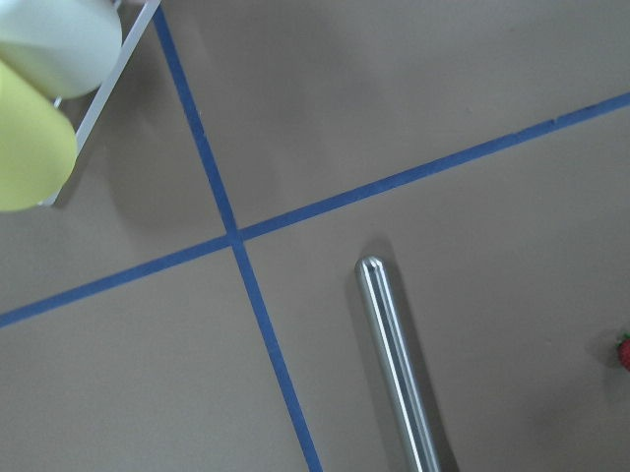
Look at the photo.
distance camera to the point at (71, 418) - 36.2 cm
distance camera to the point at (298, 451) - 36.1 cm
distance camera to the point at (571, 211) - 35.9 cm
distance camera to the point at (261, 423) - 36.1 cm
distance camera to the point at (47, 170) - 27.1 cm
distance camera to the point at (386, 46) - 35.9 cm
